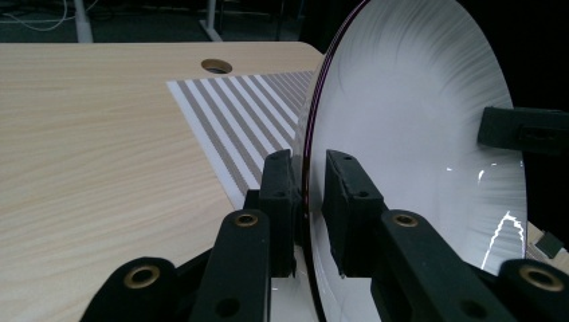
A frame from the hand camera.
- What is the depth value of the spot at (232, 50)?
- 52.0cm
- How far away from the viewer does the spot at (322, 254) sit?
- 10.0cm
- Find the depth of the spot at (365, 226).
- 7.5cm
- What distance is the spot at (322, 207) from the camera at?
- 10.2cm
